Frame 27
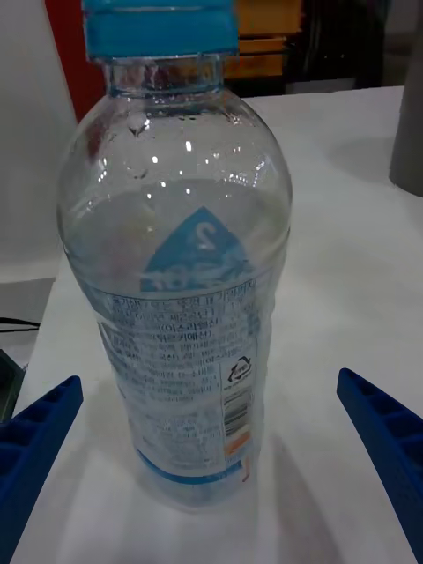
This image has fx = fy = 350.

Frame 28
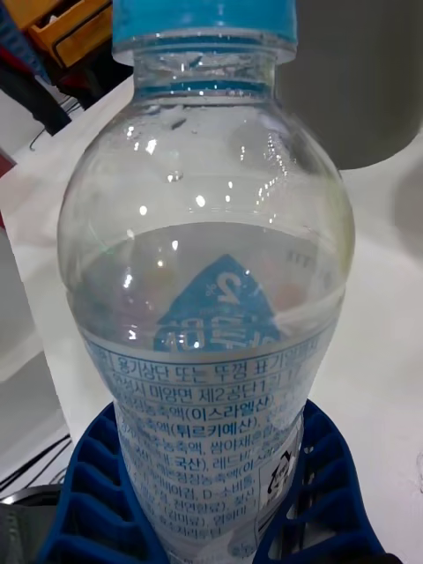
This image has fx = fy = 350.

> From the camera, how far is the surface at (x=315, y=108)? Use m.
0.358 meters
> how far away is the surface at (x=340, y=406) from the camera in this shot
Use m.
0.282 meters
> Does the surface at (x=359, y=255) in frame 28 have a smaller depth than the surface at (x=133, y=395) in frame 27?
No
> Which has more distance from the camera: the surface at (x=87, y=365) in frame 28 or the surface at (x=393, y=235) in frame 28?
The surface at (x=87, y=365) in frame 28
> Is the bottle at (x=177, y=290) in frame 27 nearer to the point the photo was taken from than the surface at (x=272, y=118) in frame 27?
Yes
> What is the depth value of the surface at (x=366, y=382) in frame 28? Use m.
0.286 meters
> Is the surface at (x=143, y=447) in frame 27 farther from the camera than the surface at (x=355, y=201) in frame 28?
No
